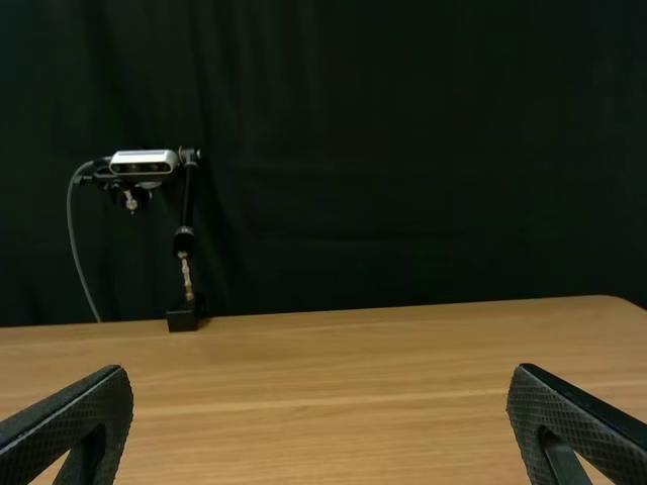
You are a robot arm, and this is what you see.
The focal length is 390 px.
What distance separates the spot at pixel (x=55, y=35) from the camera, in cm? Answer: 66.0 centimetres
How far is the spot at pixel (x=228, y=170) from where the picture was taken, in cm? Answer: 71.8 centimetres
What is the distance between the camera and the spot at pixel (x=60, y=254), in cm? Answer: 75.0 centimetres
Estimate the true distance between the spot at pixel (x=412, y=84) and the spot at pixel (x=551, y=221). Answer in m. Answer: 0.361 metres
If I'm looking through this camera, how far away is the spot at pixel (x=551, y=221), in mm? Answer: 722 millimetres
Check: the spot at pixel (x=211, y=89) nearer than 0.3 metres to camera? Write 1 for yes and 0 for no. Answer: 0
